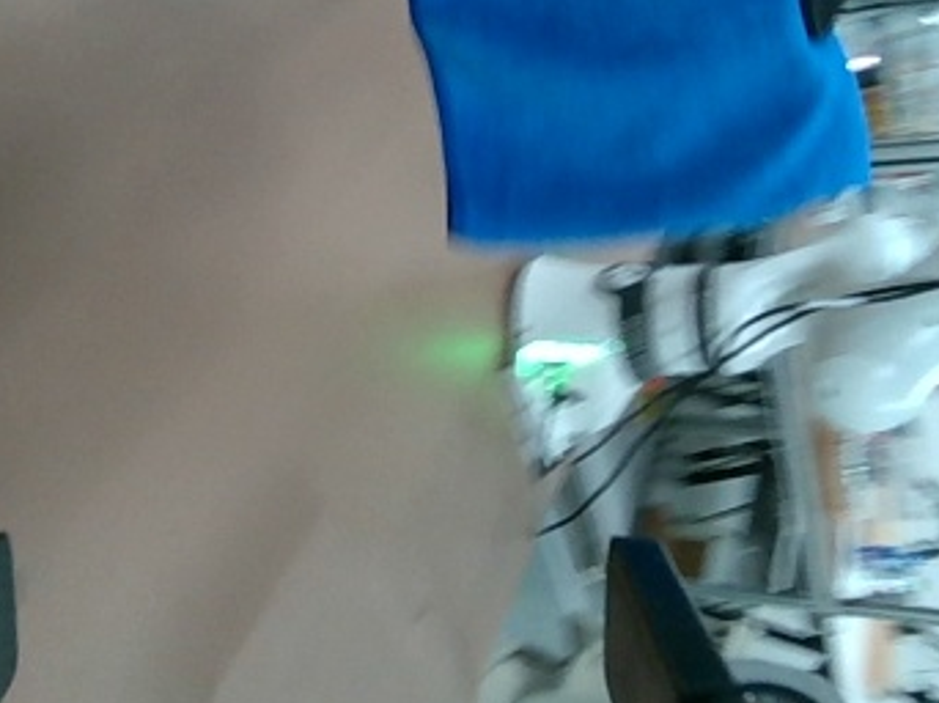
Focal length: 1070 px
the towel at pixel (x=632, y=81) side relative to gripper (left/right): right
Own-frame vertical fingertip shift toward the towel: up
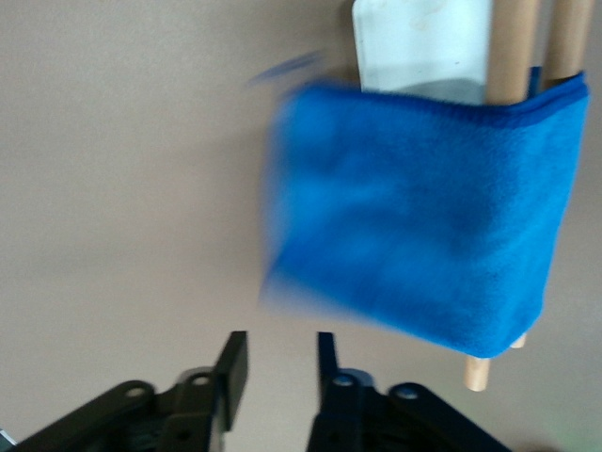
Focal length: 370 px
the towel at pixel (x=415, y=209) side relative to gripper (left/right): right
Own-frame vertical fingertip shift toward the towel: up
